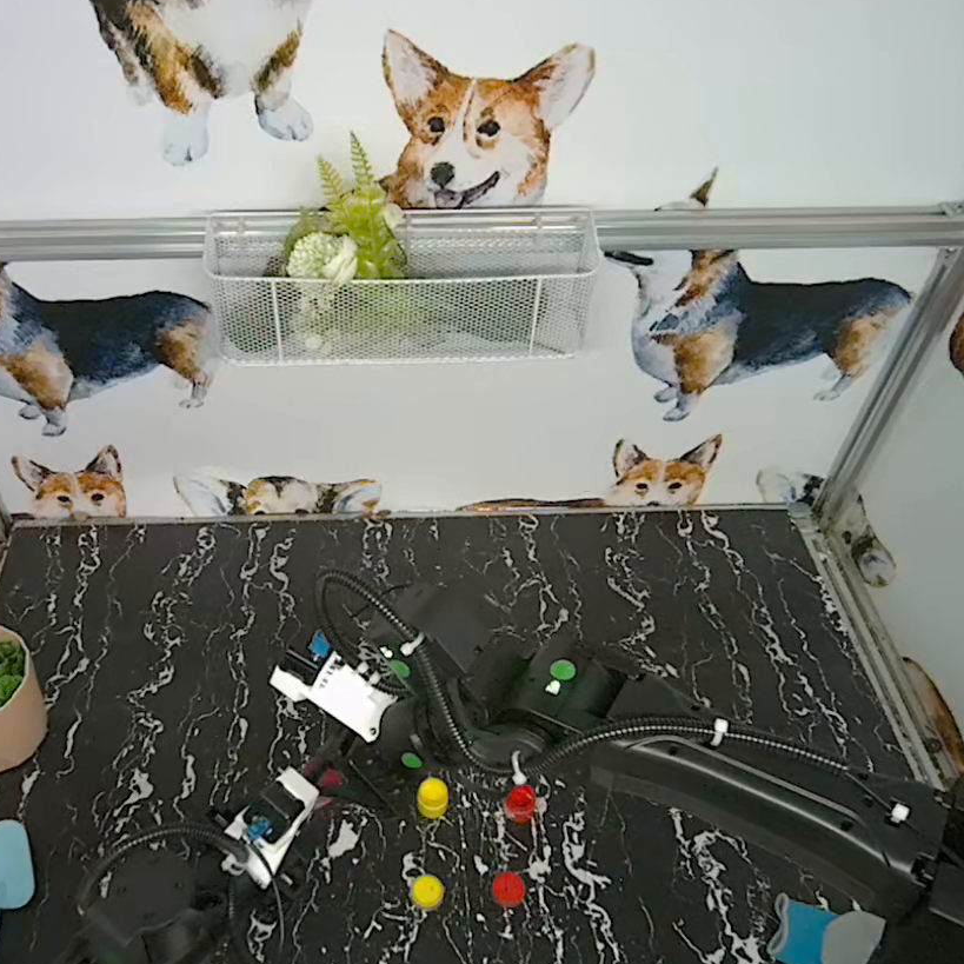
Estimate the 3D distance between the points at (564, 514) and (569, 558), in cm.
9.0
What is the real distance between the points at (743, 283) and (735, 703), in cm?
49.2
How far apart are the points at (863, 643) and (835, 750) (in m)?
0.194
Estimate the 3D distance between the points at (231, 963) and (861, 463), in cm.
101.4
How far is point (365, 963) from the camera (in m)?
0.852
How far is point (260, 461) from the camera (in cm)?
124.0
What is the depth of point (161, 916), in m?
0.572
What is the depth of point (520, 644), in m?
1.118
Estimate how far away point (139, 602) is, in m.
1.157
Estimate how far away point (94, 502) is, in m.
1.267
